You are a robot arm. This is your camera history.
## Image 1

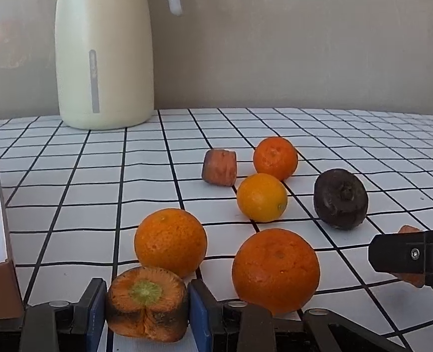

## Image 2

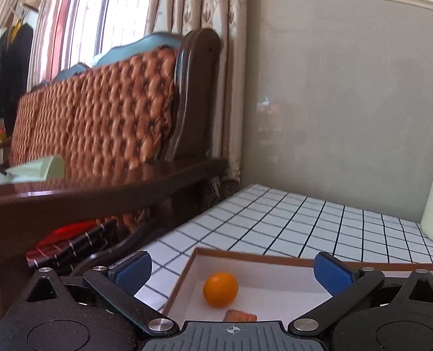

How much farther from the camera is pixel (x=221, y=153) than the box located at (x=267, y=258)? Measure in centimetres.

41.8 centimetres more distance.

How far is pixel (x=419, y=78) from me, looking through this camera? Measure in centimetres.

It's about 39.5 centimetres away.

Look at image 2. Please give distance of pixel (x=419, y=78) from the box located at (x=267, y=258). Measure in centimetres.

About 54.4 centimetres.

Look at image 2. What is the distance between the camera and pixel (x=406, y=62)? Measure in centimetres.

I'd estimate 40.3 centimetres.

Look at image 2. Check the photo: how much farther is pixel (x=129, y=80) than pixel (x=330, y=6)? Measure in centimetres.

by 14.0 centimetres

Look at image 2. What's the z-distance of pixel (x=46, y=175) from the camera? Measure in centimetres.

The depth is 67.8 centimetres.

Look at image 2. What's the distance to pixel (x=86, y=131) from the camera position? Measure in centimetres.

Approximately 69.7 centimetres.

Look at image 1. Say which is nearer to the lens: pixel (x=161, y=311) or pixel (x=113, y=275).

Closer: pixel (x=161, y=311)

